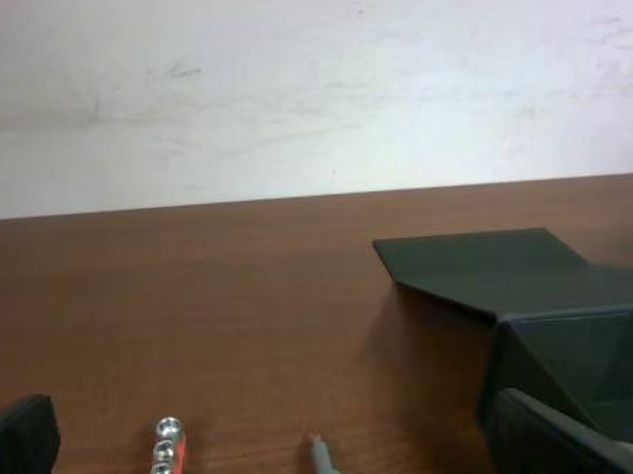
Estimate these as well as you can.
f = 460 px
The distance between the lens and the container near [591, 331] is 276 millimeters.
The left-right offset of the container near [591, 331] with respect to the end effector is 193 millimeters to the right.
The sideways and vertical offset from the gripper's axis to the socket rail near [166, 457] is 60 millimeters to the left and 142 millimeters down.
Only counting the approach direction, the socket rail near [166, 457] is forward of the fingertip plane by 108 millimeters.
